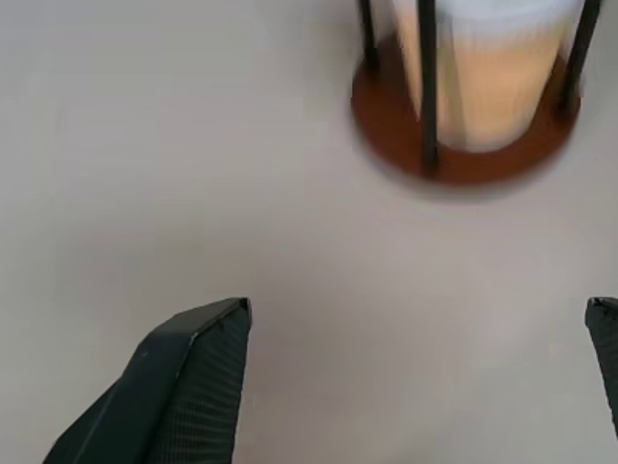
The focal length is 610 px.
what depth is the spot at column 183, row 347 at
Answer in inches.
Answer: 3 inches
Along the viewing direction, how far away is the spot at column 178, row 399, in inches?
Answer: 3 inches
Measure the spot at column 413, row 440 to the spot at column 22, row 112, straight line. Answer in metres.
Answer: 0.26 metres
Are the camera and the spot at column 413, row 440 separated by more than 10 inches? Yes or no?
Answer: no
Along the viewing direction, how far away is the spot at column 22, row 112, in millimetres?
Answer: 336 millimetres
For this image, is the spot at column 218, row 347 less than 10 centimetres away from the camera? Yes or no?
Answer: yes
